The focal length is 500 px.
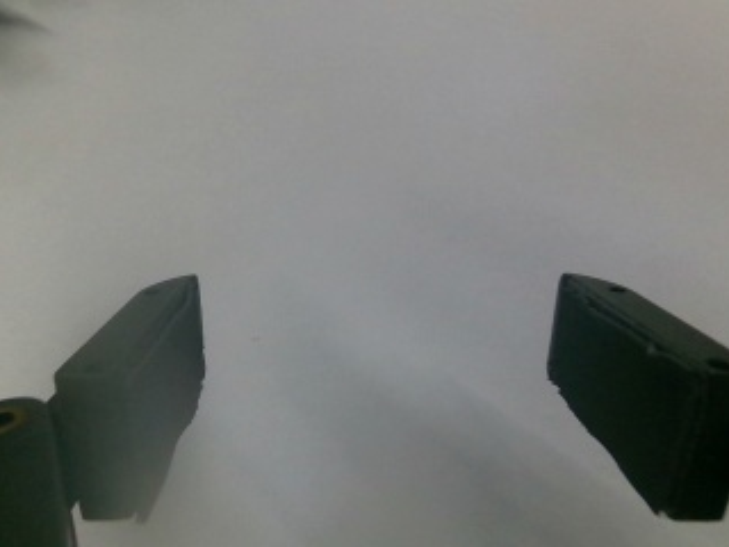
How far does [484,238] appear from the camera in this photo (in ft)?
0.540

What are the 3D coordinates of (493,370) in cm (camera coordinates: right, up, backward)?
(3.5, -2.6, -13.8)

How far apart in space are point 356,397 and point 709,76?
195 mm

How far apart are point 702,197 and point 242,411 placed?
16.3cm

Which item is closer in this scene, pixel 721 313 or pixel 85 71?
pixel 721 313

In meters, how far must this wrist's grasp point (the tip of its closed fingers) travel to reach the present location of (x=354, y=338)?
0.035

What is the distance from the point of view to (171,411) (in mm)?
78

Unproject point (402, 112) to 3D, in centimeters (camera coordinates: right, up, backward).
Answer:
(1.5, 6.6, -20.4)

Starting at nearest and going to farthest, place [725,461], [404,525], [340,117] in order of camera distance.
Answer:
[725,461] < [404,525] < [340,117]

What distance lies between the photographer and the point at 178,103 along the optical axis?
0.709 ft

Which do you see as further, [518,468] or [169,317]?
[518,468]

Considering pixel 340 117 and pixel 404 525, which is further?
pixel 340 117

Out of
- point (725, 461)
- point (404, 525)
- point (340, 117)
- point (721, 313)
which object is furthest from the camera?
point (340, 117)

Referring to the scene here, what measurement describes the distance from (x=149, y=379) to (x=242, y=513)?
0.065m

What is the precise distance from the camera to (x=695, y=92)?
0.665 ft

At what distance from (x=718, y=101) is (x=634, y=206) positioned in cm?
7.0

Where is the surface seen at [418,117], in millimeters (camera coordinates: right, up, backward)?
(21, 63, -201)

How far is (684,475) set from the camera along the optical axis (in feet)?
0.223

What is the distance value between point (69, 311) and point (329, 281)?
8.5 centimetres

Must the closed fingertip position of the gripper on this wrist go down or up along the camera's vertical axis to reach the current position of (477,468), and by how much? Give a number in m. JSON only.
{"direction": "down", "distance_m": 0.041}

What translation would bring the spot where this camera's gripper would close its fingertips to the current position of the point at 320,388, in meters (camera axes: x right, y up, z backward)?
(-0.014, -0.025, -0.024)

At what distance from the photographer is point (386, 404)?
0.133 meters

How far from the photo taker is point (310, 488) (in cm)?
12.1

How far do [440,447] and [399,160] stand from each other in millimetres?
106

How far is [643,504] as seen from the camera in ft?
0.384

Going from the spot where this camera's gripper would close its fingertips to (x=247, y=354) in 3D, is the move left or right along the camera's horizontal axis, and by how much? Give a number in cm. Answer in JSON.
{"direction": "left", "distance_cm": 3.6}

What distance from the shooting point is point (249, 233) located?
0.558 ft
